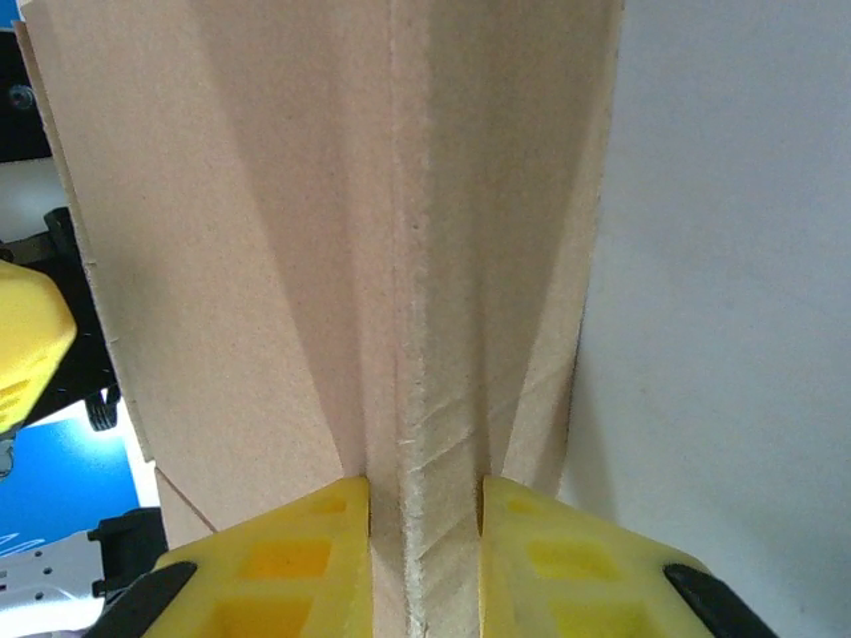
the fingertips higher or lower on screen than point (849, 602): higher
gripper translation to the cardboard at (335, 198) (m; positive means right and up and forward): (-0.014, 0.054, 0.005)
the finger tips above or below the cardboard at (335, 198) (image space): below
